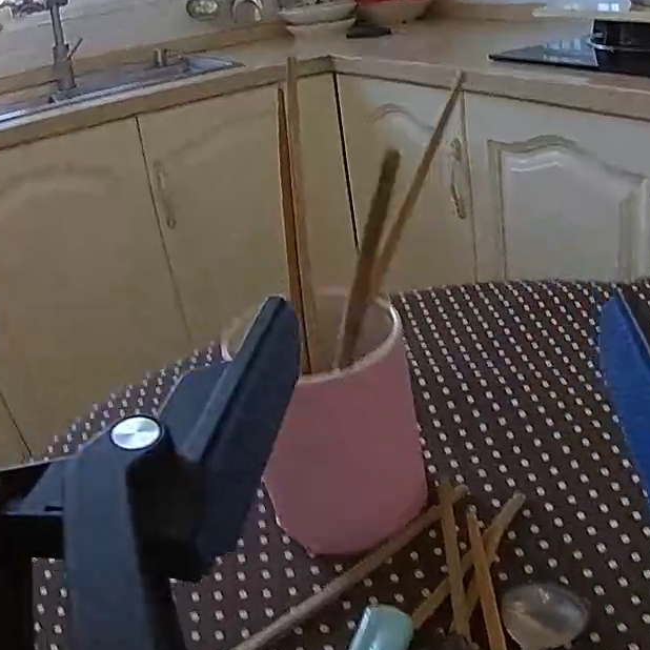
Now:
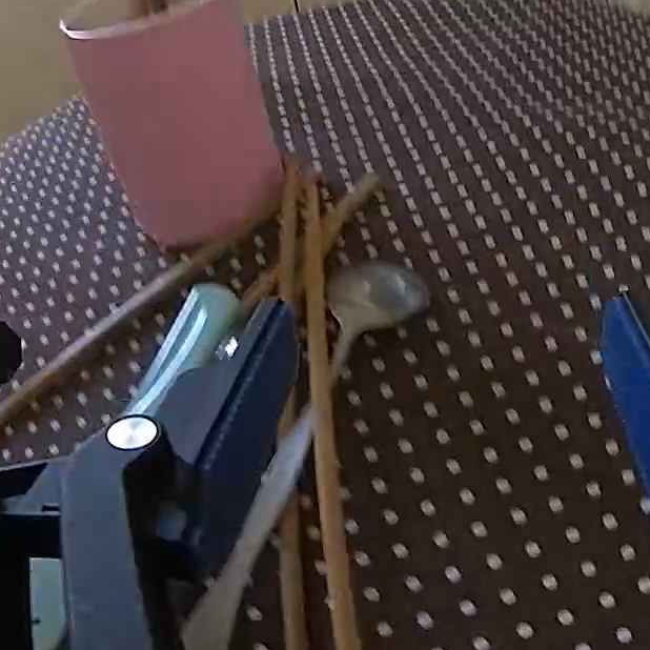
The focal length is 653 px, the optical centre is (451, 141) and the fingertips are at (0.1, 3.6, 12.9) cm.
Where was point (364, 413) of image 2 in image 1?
out of view
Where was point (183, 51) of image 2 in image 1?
[361, 401]
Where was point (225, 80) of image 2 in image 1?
[394, 422]
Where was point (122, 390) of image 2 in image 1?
out of view
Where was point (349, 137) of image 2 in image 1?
[484, 446]
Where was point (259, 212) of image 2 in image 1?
[410, 527]
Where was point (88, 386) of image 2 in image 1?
out of view
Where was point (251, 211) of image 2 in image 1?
[403, 526]
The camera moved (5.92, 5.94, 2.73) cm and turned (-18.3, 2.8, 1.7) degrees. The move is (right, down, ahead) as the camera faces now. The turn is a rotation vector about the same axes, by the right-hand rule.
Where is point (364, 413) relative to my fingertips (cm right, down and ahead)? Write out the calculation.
In image 1: out of view, so can't triangulate
Estimated depth ≈ 20.5 cm
Right of the camera ≈ -2.9 cm
Down from the camera ≈ 9.2 cm
From the fingertips = (right, down, depth) − fingertips = (-2.9, 9.2, 20.5) − (0.1, 3.6, 12.9) = (-3.0, 5.6, 7.6) cm
Is that point where the fingertips would close? no
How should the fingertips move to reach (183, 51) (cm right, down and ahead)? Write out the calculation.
In image 1: (361, 401)
Lens distortion: too large to triangulate
Estimated depth ≈ 24.3 cm
Right of the camera ≈ -10.7 cm
Down from the camera ≈ -3.6 cm
From the fingertips = (right, down, depth) − fingertips = (-10.7, -3.6, 24.3) − (0.1, 3.6, 12.9) = (-10.8, -7.2, 11.4) cm
Is that point where the fingertips would close? no
